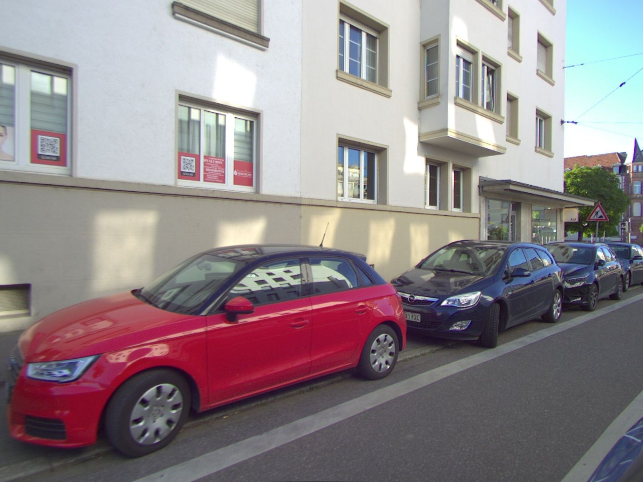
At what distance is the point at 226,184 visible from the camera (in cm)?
790

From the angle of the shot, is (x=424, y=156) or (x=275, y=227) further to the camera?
(x=424, y=156)

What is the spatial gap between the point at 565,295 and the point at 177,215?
7.52m

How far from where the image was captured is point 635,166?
74805mm

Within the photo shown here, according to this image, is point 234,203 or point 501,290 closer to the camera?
point 501,290

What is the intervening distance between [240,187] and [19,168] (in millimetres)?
3628

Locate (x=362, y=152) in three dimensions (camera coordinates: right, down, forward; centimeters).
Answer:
(134, -276, 1297)

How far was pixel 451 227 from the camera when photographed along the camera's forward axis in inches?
507

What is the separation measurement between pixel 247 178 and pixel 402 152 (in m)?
4.96

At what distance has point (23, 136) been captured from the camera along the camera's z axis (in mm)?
5732

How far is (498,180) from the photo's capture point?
13.6 m

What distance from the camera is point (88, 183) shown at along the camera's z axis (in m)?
6.04

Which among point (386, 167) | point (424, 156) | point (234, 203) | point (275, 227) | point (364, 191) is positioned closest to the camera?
point (234, 203)

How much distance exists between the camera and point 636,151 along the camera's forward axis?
75016 millimetres

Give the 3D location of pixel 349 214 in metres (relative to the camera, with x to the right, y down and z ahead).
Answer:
(0.69, -0.63, 9.85)

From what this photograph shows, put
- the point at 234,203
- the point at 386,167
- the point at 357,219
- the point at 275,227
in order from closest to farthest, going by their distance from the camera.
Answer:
the point at 234,203 → the point at 275,227 → the point at 357,219 → the point at 386,167

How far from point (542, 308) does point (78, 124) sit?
8090 mm

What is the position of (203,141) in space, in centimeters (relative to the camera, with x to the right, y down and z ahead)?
(-225, -183, 755)

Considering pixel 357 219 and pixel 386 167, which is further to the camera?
pixel 386 167

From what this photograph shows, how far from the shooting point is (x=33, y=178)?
18.3 feet

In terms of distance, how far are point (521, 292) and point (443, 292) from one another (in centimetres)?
160

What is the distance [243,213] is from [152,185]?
183cm

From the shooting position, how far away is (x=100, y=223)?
6191 mm
